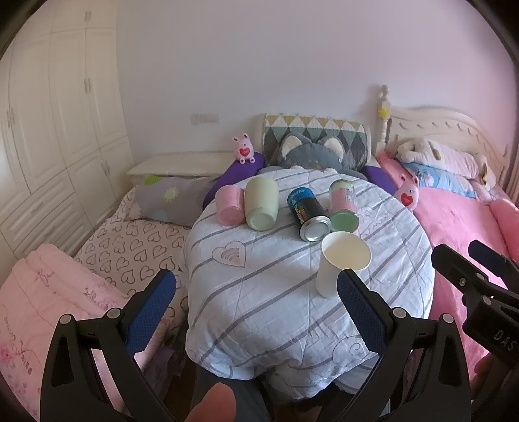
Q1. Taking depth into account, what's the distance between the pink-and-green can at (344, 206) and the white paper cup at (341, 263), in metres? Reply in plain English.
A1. Roughly 0.16 metres in a straight line.

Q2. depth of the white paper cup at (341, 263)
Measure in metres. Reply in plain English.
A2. 0.24 metres from the camera.

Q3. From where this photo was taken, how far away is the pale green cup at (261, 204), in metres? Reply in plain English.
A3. Maybe 0.39 metres.

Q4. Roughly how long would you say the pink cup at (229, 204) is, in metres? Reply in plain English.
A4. That's around 0.09 metres.

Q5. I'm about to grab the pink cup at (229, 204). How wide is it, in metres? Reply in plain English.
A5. About 0.06 metres.

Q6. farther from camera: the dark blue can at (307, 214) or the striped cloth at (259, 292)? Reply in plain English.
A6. It's the dark blue can.

